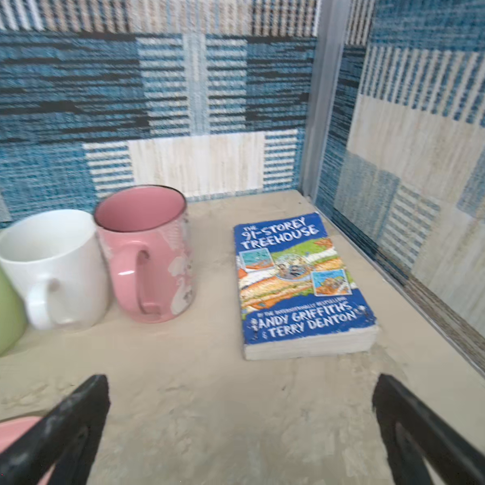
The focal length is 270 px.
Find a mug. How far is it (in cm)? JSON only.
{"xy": [142, 214], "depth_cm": 29.5}
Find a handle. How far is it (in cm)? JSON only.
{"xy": [123, 265], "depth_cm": 20.8}
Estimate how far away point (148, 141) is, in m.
0.48
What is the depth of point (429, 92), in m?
0.33
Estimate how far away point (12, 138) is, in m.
0.42
